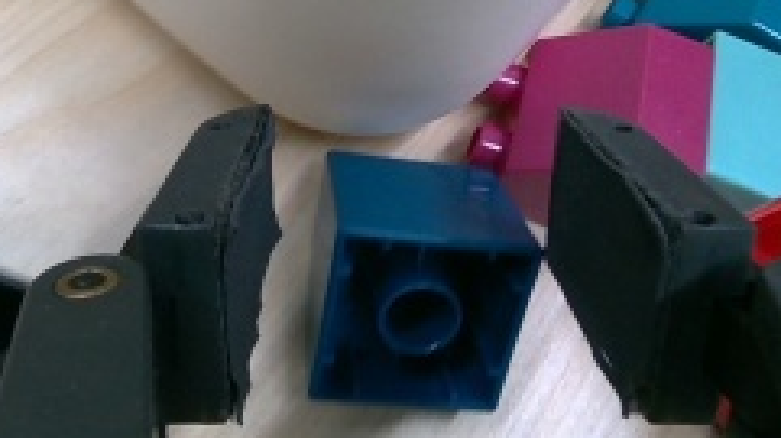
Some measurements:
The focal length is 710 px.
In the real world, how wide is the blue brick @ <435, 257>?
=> 2.8 cm
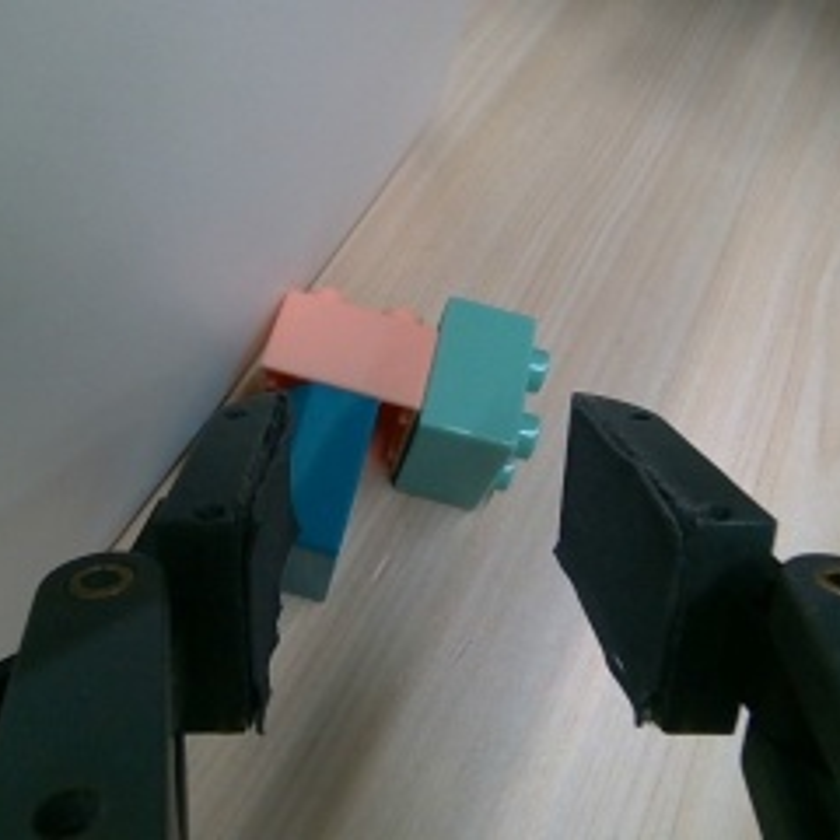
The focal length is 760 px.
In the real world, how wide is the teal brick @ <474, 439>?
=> 2.3 cm
